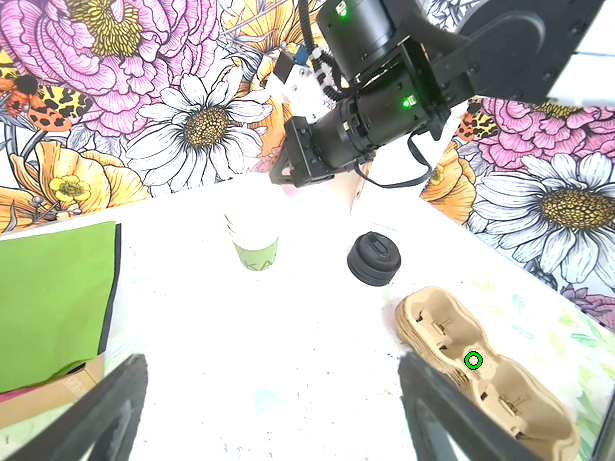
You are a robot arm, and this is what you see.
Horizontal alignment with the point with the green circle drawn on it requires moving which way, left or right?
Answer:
Right.
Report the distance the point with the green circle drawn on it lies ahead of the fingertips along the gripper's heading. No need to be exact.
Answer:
162 mm.
